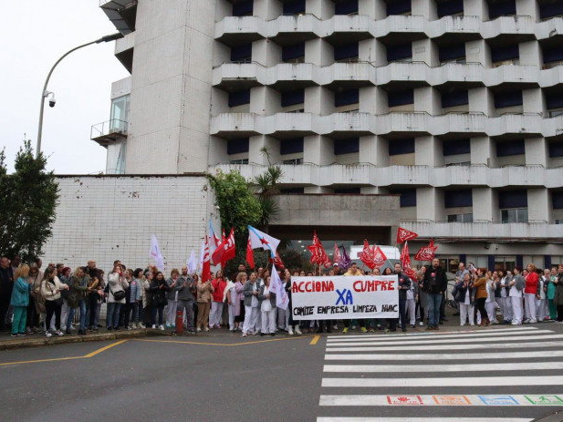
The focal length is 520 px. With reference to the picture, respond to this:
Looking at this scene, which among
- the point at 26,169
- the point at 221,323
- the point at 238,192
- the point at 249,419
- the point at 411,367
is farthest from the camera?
the point at 238,192

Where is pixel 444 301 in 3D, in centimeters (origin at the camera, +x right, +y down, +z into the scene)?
(617, 341, 1945)

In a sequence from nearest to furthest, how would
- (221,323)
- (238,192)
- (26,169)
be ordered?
1. (26,169)
2. (221,323)
3. (238,192)

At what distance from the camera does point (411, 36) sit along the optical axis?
39564 millimetres

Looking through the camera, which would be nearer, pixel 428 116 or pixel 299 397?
pixel 299 397

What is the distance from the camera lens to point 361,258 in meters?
20.2

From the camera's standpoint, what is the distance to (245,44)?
42.2 m

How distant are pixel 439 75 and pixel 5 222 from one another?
3311 centimetres

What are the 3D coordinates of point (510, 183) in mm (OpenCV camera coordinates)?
(16548, -1979, 37114)

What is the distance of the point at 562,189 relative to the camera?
1477 inches

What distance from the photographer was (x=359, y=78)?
38599 millimetres

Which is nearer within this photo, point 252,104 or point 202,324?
point 202,324

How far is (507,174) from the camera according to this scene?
122ft

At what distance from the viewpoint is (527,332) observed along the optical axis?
13352 millimetres

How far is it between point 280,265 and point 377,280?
3.33m

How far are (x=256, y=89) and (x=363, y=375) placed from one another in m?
34.6

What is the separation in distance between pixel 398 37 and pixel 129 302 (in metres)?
32.5

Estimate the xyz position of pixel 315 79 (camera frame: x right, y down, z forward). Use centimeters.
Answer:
(258, -1001, 3937)

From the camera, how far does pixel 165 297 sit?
1583 centimetres

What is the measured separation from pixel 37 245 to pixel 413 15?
33.7m

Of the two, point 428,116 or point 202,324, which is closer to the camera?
point 202,324

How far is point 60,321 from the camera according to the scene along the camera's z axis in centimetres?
1346

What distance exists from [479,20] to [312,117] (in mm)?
14359
